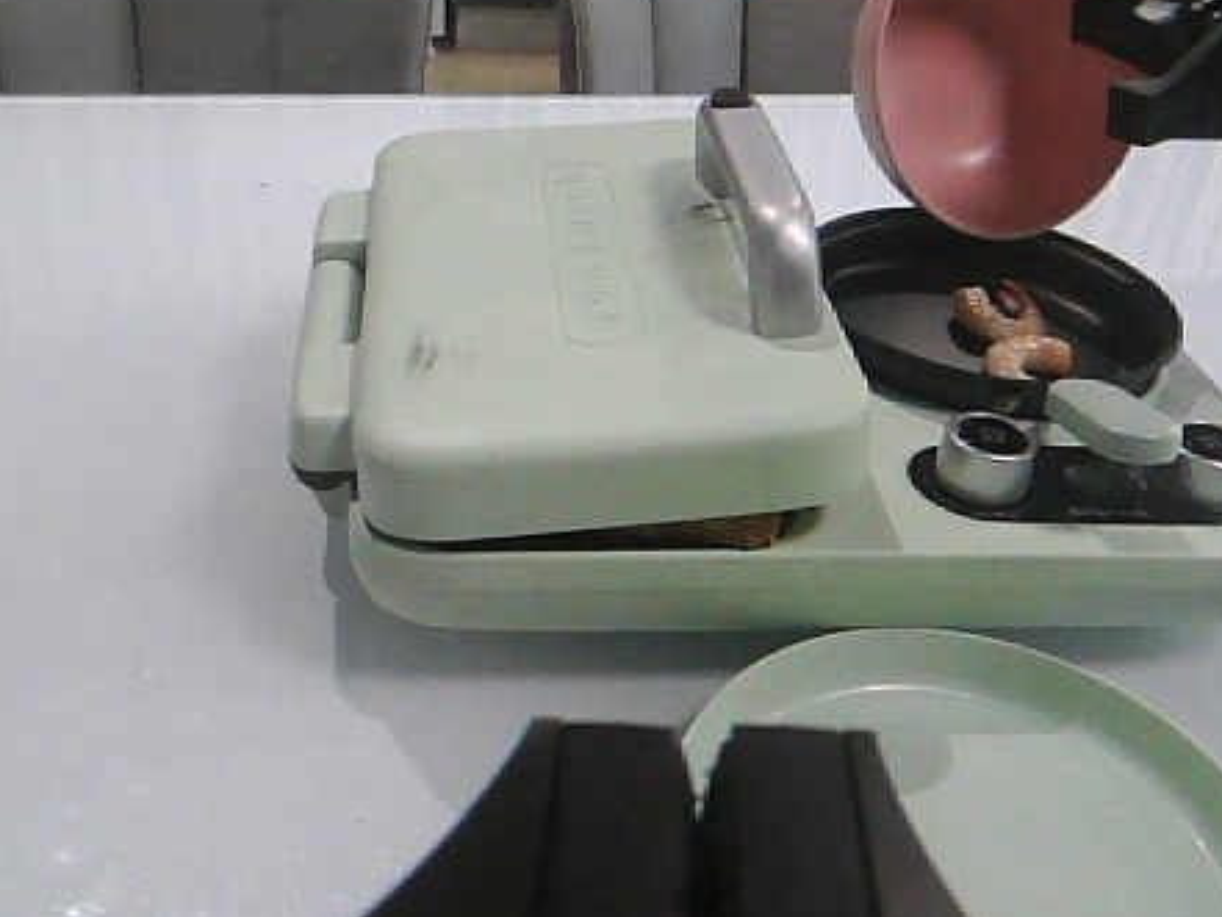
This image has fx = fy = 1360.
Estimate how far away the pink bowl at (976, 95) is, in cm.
55.0
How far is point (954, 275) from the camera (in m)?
0.63
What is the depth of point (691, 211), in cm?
51.6
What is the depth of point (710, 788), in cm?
11.0
